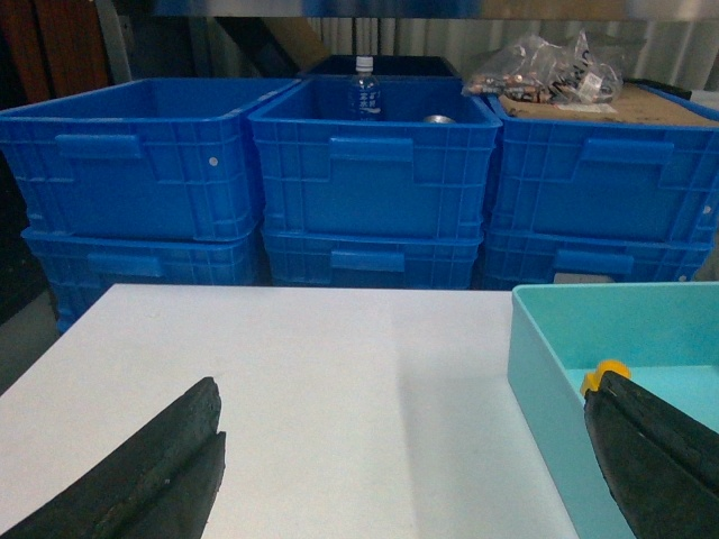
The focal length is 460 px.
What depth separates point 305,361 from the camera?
490mm

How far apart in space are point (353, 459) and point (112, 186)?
45.7 cm

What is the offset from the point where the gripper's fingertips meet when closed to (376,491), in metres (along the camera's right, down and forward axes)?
(-0.003, 0.141, 0.252)

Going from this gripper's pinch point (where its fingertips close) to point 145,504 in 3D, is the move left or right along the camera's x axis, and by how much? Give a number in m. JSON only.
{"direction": "left", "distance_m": 0.044}

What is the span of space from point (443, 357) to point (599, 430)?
0.395m

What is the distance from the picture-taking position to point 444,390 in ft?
1.473

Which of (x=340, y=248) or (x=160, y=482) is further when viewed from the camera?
(x=340, y=248)

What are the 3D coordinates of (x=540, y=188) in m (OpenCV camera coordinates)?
(0.233, -0.128, 0.617)

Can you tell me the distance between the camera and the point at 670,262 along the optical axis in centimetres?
64.0

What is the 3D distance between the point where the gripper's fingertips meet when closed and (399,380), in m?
0.370

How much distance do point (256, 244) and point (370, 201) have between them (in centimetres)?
18.2

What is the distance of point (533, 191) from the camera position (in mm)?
622

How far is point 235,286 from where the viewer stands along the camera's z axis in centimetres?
61.5

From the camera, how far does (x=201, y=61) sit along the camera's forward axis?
1.159 metres

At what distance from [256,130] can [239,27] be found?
0.896 meters

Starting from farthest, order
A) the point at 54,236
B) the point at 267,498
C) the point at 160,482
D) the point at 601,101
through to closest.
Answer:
the point at 601,101 → the point at 54,236 → the point at 267,498 → the point at 160,482

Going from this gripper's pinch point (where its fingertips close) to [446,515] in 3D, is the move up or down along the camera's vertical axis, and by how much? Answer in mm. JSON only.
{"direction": "down", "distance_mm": 151}

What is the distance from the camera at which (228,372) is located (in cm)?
47.4

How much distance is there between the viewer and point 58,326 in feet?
2.326

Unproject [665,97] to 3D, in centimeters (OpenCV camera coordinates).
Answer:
(51.8, -32.4, 78.9)

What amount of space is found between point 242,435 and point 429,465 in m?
0.164

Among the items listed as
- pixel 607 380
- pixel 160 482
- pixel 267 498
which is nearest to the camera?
pixel 160 482

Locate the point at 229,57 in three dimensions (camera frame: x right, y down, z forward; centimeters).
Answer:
(-41.2, -66.3, 133.7)

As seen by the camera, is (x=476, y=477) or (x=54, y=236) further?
(x=54, y=236)

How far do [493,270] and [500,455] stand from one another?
0.358 meters

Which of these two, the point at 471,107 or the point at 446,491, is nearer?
the point at 446,491

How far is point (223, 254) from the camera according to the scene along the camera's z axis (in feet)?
1.987
